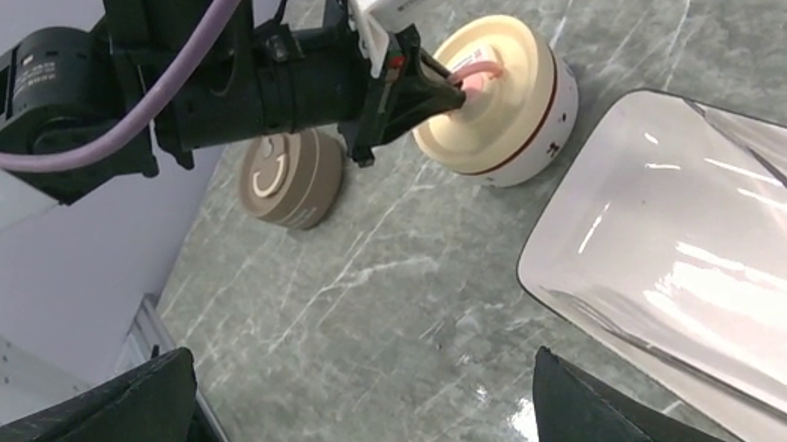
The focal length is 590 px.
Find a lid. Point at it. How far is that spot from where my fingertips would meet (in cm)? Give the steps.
Where the fingertips would meet: at (360, 363), depth ≈ 14.9 cm
Lid: at (471, 139), depth ≈ 42.9 cm
Forward = object depth − fingertip depth = 42.9 − 14.9 = 28.0 cm
Right of the fingertips ≈ 7.1 cm
Down from the fingertips ≈ -12.8 cm
Total distance = √(forward² + right² + down²) = √(28.0² + 7.1² + (-12.8)²) = 31.6 cm
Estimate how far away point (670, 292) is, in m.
0.36
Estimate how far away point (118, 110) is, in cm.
30.5
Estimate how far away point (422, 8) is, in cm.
28.4
